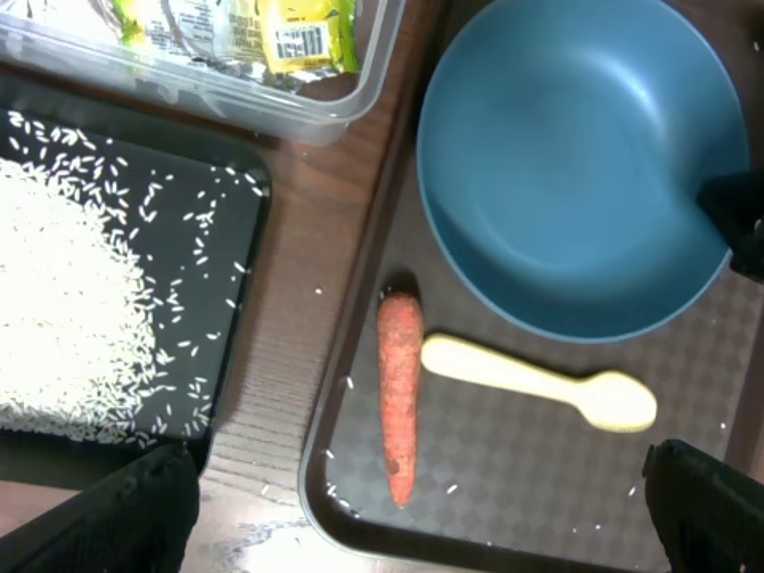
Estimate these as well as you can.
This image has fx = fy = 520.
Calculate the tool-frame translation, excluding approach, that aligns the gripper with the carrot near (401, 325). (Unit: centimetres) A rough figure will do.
Left: 1 centimetre, down: 7 centimetres

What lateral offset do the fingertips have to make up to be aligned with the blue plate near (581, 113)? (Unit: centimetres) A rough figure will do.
Right: 11 centimetres

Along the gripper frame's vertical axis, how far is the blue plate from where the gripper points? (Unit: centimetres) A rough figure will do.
Up: 3 centimetres

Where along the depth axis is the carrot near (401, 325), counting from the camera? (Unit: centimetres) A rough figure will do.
29 centimetres

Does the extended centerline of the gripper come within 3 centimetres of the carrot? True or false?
False

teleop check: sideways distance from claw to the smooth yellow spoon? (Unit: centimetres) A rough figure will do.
Right: 13 centimetres

